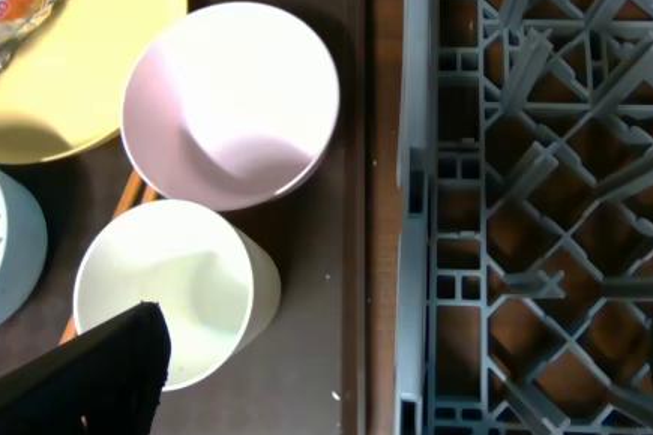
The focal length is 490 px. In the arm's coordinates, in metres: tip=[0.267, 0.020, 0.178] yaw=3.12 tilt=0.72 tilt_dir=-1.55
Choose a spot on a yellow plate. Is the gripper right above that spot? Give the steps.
Yellow plate: pixel (47, 113)
Going straight down, the gripper lands at: (407, 330)
Offset right in the picture ≈ -0.230 m
Offset up in the picture ≈ 0.125 m
Picture right, in the arm's axes = (cos(yaw), sin(yaw)) = (cos(3.12), sin(3.12)) = (-1.000, 0.022)
Picture up, in the arm's axes = (-sin(yaw), cos(yaw)) = (-0.022, -1.000)
Move = offset right × picture right + offset up × picture up = -0.230 × (-1.000, 0.022) + 0.125 × (-0.022, -1.000) = (0.227, -0.130) m
Goal = tip + move = (0.267, 0.020) + (0.227, -0.130) = (0.494, -0.110) m
Length of the move = √(0.227² + (-0.130)²) = 0.262 m
Lined up (within 0.02 m)? 0.262 ≥ 0.02, so no
